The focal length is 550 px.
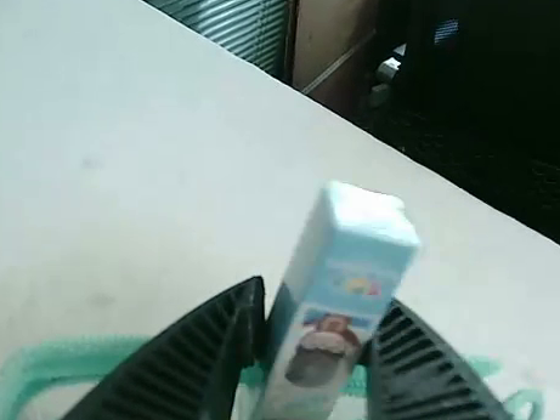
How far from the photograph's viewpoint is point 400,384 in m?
0.094

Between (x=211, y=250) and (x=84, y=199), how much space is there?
10.1 cm

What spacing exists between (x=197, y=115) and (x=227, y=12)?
0.676m

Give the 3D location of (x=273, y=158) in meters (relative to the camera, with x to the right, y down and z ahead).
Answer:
(-0.005, -0.043, 0.452)

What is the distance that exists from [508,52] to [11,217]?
1.571 feet

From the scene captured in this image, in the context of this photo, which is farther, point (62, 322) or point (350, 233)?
point (62, 322)

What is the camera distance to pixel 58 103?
0.462 metres

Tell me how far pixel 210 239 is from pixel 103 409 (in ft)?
0.993

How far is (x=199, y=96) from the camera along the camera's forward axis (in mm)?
492

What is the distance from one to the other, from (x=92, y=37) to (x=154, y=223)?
237mm

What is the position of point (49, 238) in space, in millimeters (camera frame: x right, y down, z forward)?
(-154, 19, 376)

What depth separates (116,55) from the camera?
516 millimetres

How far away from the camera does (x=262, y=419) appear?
0.130m

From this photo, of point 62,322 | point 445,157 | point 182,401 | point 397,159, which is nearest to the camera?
point 182,401

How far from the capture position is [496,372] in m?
0.346

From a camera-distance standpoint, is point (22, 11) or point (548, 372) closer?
point (548, 372)

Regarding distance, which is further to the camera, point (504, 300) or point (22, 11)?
point (22, 11)

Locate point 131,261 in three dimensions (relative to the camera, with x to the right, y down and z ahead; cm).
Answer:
(-9.9, 3.5, 37.2)

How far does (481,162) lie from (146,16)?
0.414m

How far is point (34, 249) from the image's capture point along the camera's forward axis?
369 millimetres

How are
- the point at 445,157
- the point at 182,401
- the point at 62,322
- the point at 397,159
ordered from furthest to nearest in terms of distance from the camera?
the point at 445,157, the point at 397,159, the point at 62,322, the point at 182,401

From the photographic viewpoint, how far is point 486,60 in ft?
1.882

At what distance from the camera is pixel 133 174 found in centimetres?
42.2
